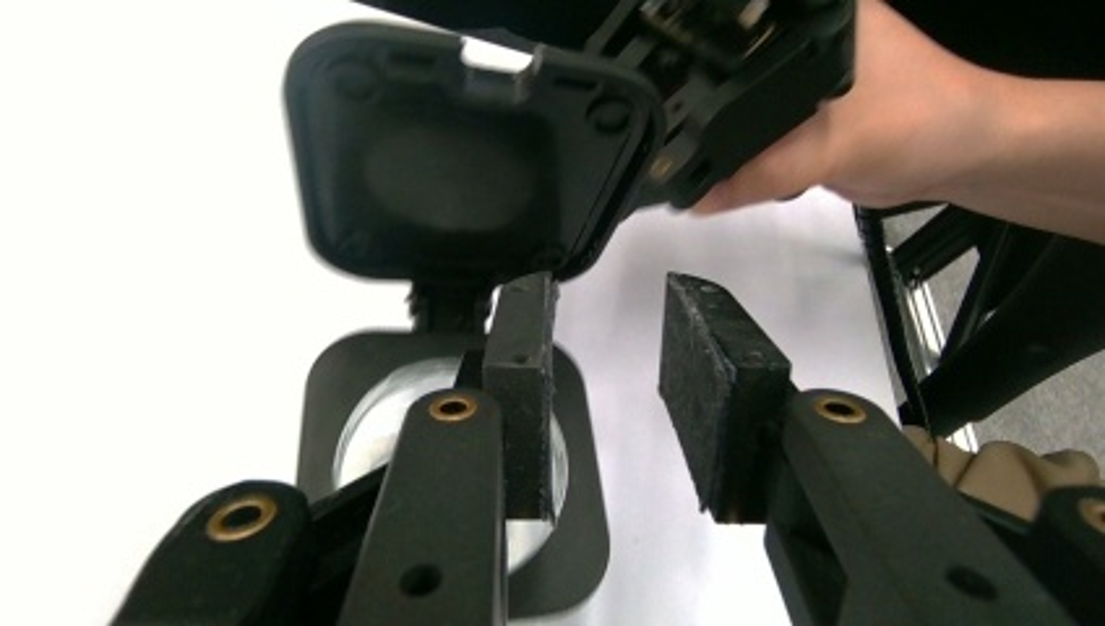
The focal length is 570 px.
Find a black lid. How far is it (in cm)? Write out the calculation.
Location: (470, 165)
Endpoints: (293, 138), (634, 187)
Size in pixels = sqrt((634 - 293)^2 + (187 - 138)^2) = 345 px
Physical size ≈ 7.2 cm
Distance from the camera = focal length * physical size / size in pixels = 570 * 7.2 / 345 = 11.9 cm
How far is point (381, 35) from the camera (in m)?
0.09
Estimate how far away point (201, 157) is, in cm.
26.3
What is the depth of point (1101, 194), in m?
0.22
